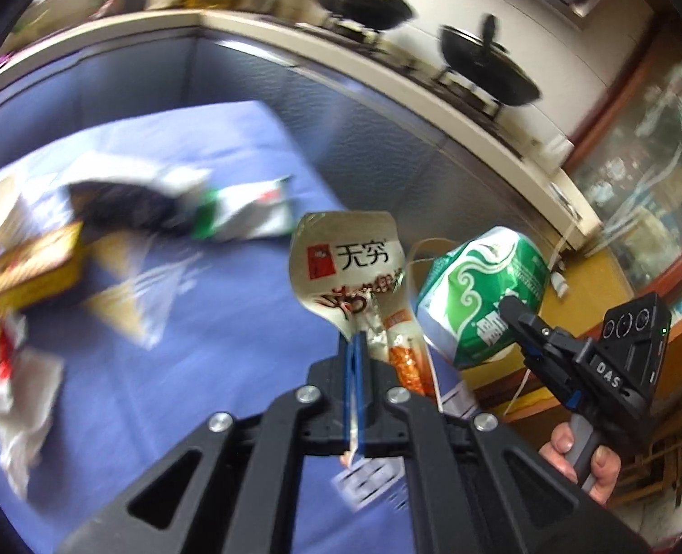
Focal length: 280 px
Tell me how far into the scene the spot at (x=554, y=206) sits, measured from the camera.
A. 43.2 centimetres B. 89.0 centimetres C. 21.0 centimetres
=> A
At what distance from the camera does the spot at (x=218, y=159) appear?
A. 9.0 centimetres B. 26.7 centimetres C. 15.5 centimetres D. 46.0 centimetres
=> B
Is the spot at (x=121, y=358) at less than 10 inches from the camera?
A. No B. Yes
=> B
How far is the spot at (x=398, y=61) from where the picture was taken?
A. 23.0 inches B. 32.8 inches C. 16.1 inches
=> A
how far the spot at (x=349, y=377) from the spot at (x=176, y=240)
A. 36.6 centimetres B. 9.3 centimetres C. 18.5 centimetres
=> C
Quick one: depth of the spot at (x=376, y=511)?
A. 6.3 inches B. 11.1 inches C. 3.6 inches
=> A
